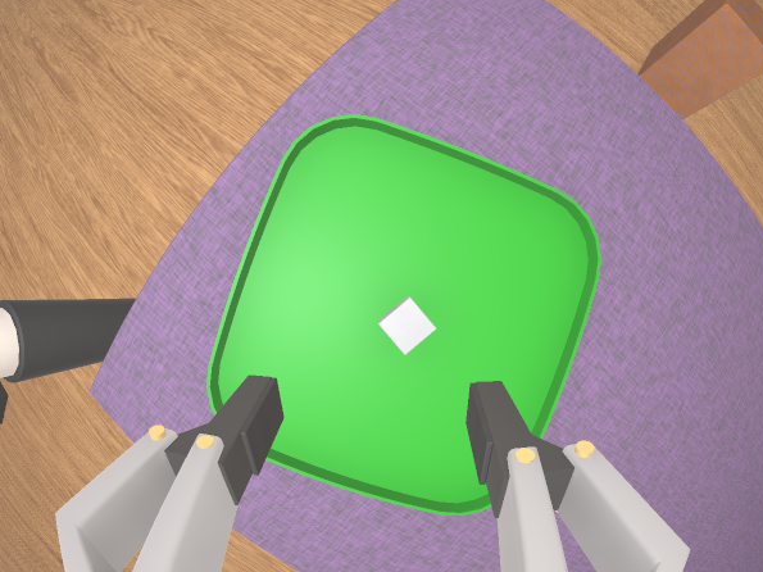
Input: What is the lateral distance, with direction, from the gripper tips to the cube? Round it.
Output: Right by 1 centimetre.
Input: What's the depth of the tray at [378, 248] in this frame? Round it.
Output: About 26 centimetres.
Input: What's the approach-axis offset to the cube from the fingertips? Round it.
Output: About 12 centimetres.
Input: camera view, up or down, to get the fingers pointed at the tray
Output: Up.
Input: Say the move that gets the fingers lined up with the spot at [327, 468]. Round it.
Output: Left by 5 centimetres, then down by 15 centimetres.
Input: Q: in the end effector's frame, how should the end effector translate to align with the spot at [679, 243]? Round it.
Output: Right by 27 centimetres, then up by 2 centimetres.
Input: Please estimate how far the spot at [679, 243] lies ahead of the gripper tips along its pointing axis. Round it.
Output: About 18 centimetres.
